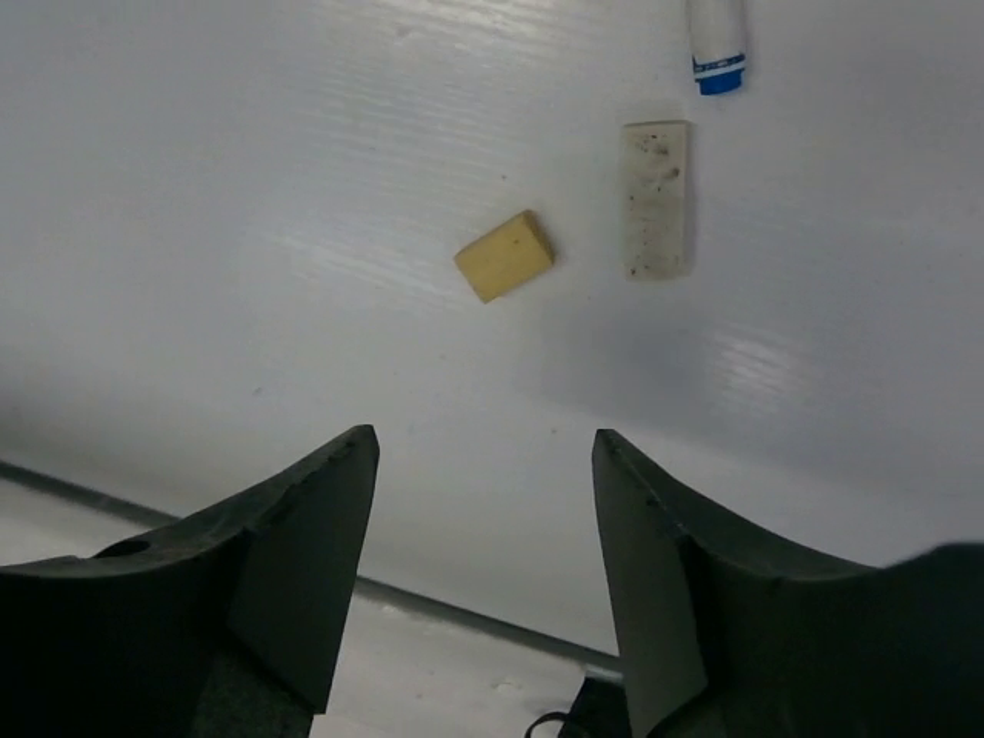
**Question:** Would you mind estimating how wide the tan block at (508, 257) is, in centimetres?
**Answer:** 2.2 centimetres, roughly.

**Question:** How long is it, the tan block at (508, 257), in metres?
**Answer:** Looks like 0.034 metres.

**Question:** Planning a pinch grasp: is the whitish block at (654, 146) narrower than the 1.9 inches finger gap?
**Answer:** Yes

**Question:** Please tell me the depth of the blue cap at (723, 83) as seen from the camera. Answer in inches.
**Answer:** It's about 7.3 inches away.

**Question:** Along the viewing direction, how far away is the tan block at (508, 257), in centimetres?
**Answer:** I'd estimate 22.6 centimetres.

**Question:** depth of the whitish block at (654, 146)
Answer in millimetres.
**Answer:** It's 201 millimetres away.

